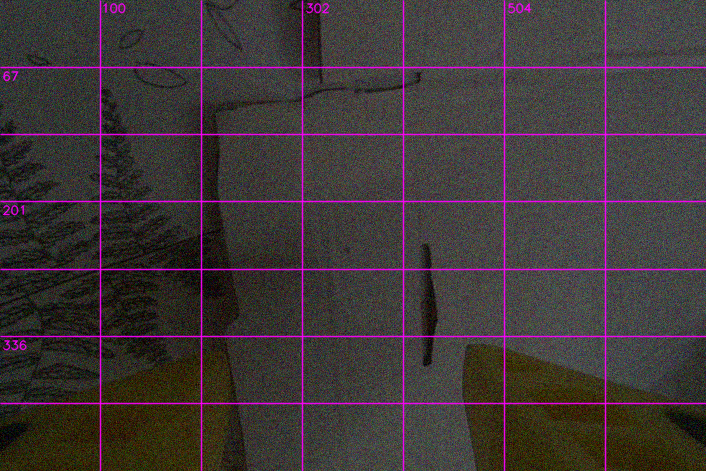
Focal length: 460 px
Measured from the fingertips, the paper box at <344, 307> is 3.0 cm away.
